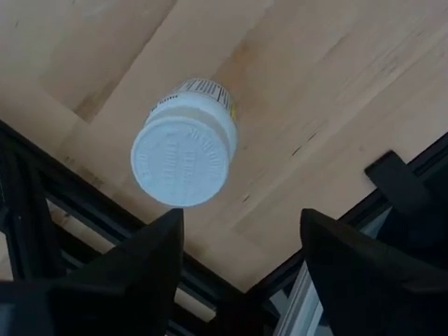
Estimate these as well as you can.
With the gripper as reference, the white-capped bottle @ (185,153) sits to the left.
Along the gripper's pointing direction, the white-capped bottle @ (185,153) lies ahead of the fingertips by 1.5 in.
